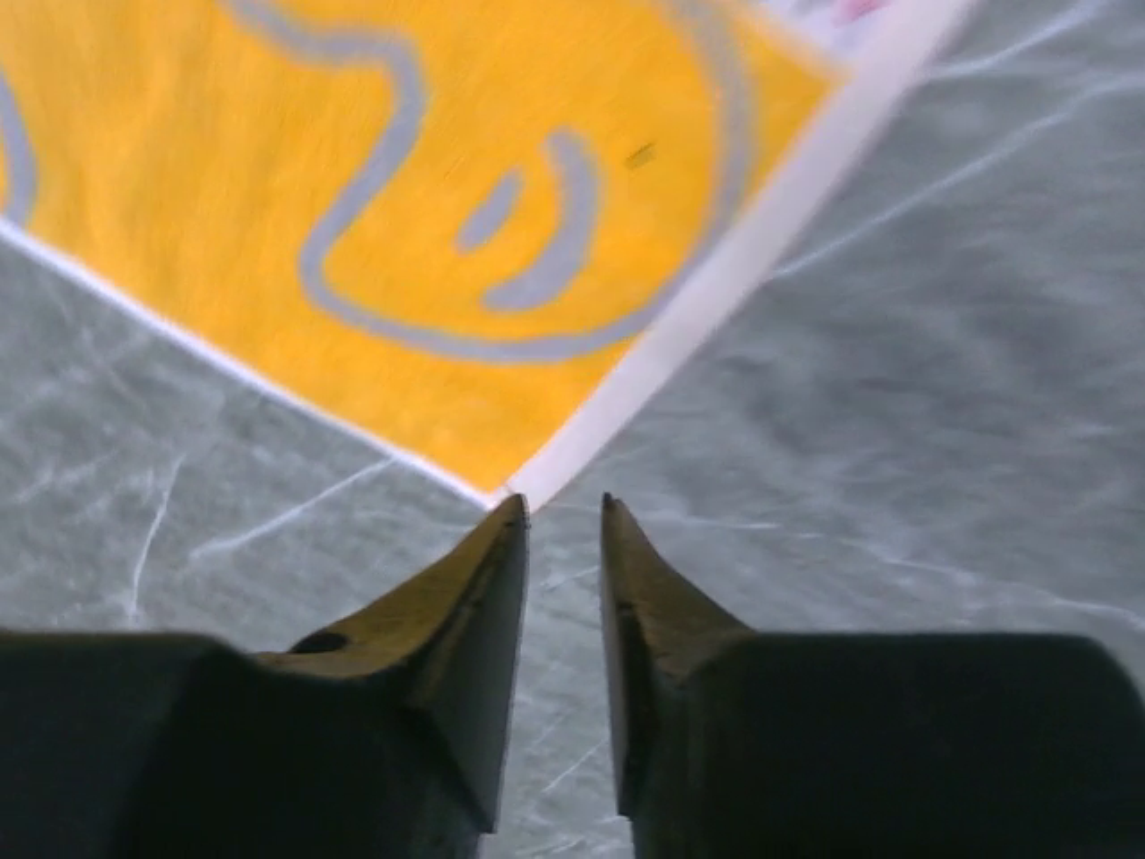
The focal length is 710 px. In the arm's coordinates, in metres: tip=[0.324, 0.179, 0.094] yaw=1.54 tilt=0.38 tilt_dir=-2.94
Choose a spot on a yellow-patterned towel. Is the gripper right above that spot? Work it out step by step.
Yellow-patterned towel: at (423, 215)
Where the gripper would land: (595, 360)
Gap right in the picture: about -0.049 m
Gap up in the picture: about 0.045 m
Picture right, in the arm's axes = (cos(yaw), sin(yaw)) = (cos(1.54), sin(1.54)) = (0.031, 1.000)
Picture up, in the arm's axes = (-sin(yaw), cos(yaw)) = (-1.000, 0.031)
Move = gap right * picture right + gap up * picture up = -0.049 * (0.031, 1.000) + 0.045 * (-1.000, 0.031) = (-0.047, -0.048) m
Target = tip + move = (0.324, 0.179) + (-0.047, -0.048) = (0.277, 0.131) m
Length of the move = sqrt((-0.047)^2 + (-0.048)^2) = 0.067 m
Lined up (within 0.02 m)? 0.067 >= 0.02, so no
